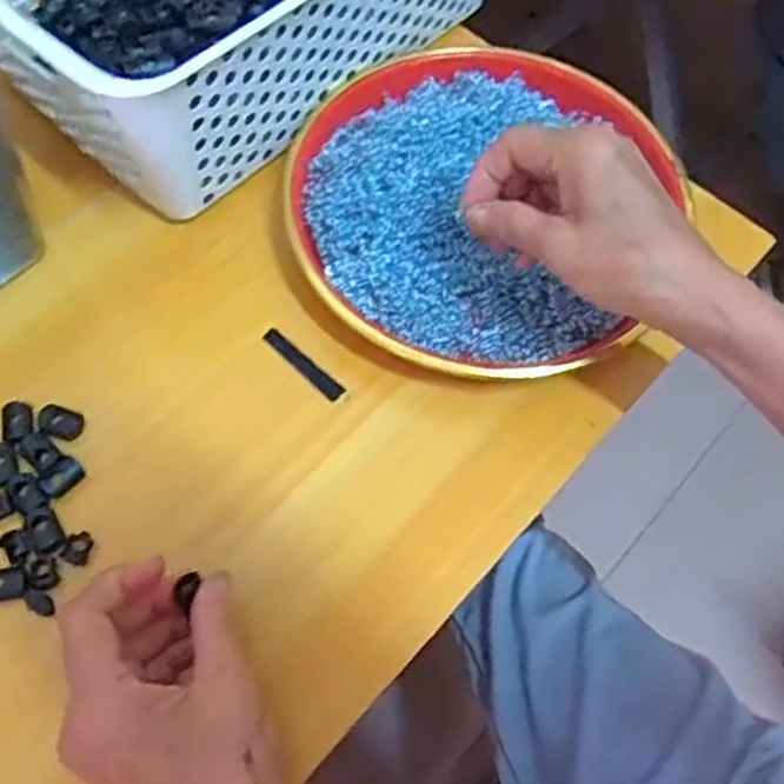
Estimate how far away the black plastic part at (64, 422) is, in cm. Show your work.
Opposite edges: (37, 414), (84, 430)
Real size ≈ 2.4 cm
Apparent size = sqrt((84 - 37)^2 + (430 - 414)^2) = 50 px
Focal length ≈ 800 px
Depth = focal length * real size / apparent size = 800 * 2.4 / 50 = 38.4 cm
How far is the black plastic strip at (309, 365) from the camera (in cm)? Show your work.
Opposite edges: (265, 332), (340, 397)
Real size ≈ 5.2 cm
Apparent size = sqrt((340 - 265)^2 + (397 - 332)^2) = 99 px
Depth = focal length * real size / apparent size = 800 * 5.2 / 99 = 42.0 cm
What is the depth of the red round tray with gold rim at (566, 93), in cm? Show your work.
Opposite edges: (284, 213), (692, 213)
Real size ≈ 22.9 cm
Apparent size = 692 - 284 = 408 px
Depth = focal length * real size / apparent size = 800 * 22.9 / 408 = 44.9 cm
